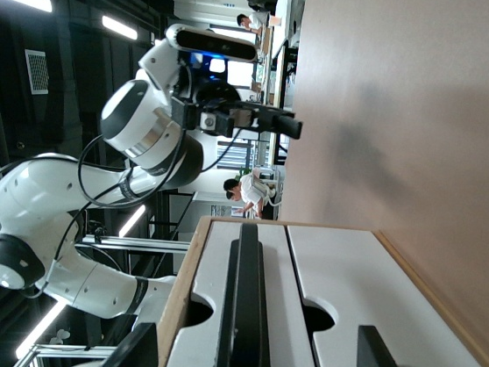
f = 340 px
Determine how far the end effector tips are from the handle at (248,329). Roughly is fine.
Answer: 0.01 m.
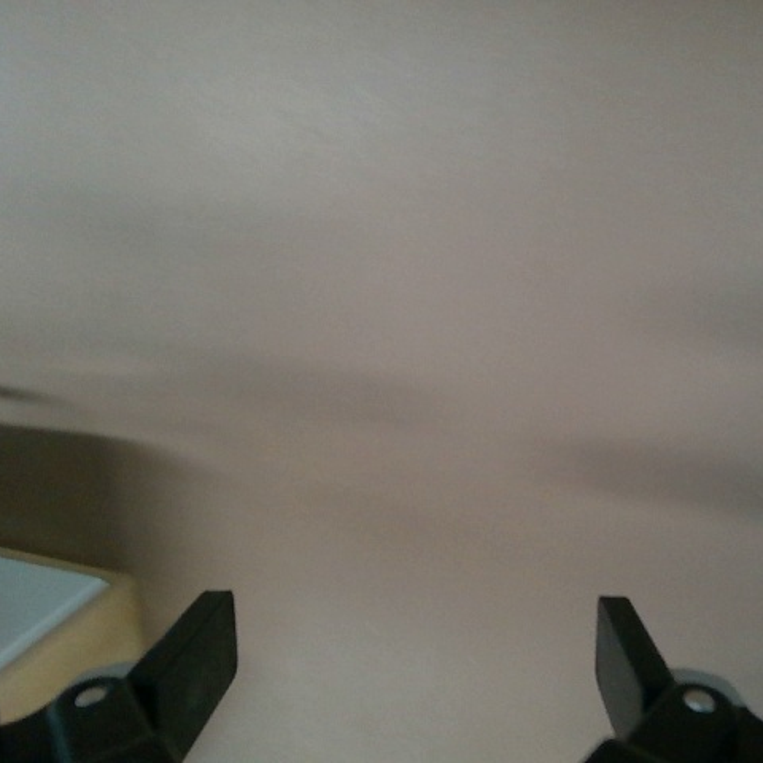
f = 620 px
Determine how far the end effector tips are from the box at (15,614).
A) 1.64 m
B) 0.41 m
C) 1.04 m
D) 0.65 m
Answer: B)
